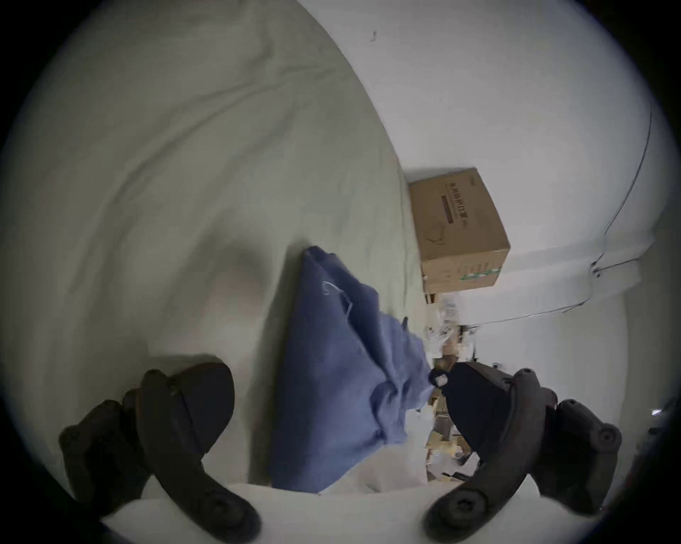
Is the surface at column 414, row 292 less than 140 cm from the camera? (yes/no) yes
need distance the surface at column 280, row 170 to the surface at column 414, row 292 55 cm
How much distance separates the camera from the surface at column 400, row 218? 58 cm
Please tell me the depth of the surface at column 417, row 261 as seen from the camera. 84 cm
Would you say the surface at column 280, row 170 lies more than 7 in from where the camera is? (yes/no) no
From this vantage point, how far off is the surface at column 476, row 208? 93 cm
